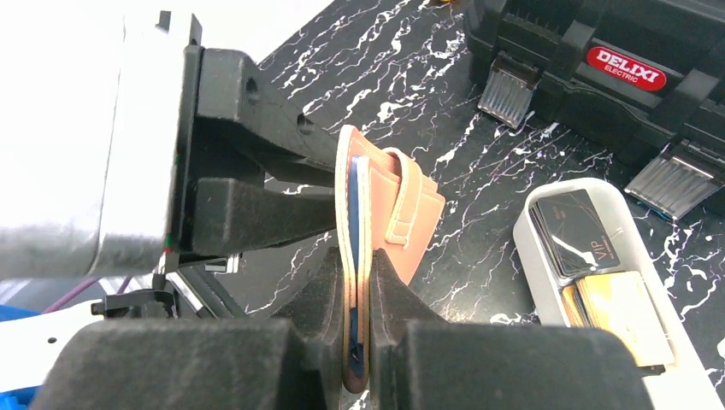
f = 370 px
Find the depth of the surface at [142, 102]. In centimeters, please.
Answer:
It's about 9.6 cm away.
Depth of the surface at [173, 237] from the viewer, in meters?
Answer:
Its depth is about 0.101 m.
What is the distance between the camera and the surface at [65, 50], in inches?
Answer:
I'd say 3.4 in.
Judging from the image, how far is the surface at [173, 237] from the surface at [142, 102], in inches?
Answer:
Roughly 1.4 in in a straight line.
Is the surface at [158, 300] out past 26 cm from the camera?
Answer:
yes
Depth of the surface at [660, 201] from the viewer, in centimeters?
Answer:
Somewhere near 44.4 cm.
